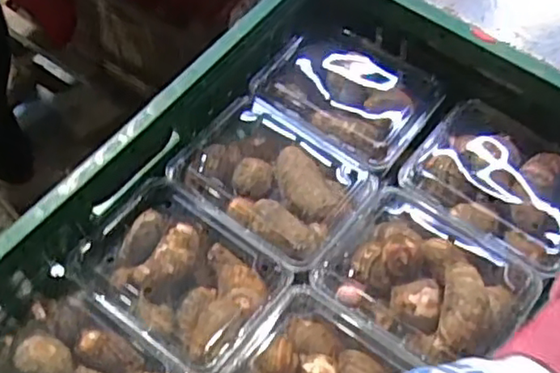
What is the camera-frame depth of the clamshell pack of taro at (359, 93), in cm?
67.9
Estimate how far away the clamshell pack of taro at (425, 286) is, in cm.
58.0
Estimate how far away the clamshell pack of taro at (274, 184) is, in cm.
64.4
